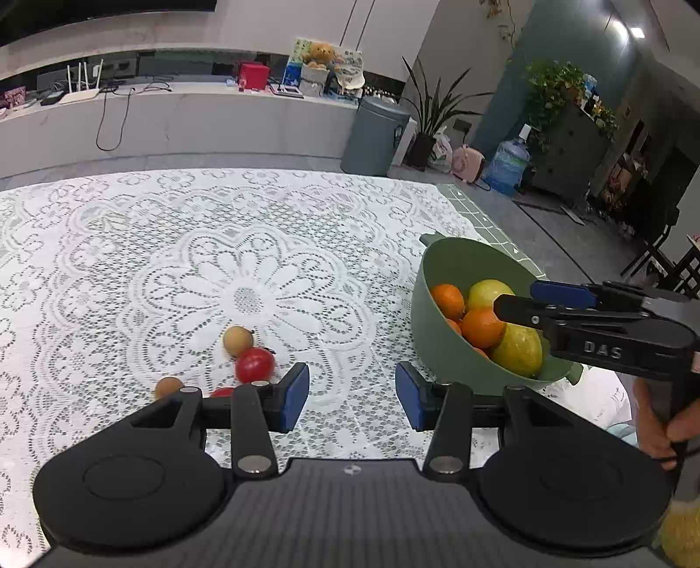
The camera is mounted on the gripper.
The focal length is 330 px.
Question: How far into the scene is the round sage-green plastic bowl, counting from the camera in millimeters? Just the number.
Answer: 370

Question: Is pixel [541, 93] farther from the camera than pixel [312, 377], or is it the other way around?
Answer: pixel [541, 93]

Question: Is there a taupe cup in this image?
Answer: no

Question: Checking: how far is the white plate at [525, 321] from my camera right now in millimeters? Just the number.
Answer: can't see any white plate

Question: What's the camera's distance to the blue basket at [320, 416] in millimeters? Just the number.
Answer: no blue basket in this image

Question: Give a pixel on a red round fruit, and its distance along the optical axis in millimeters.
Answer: [255, 365], 242 millimetres

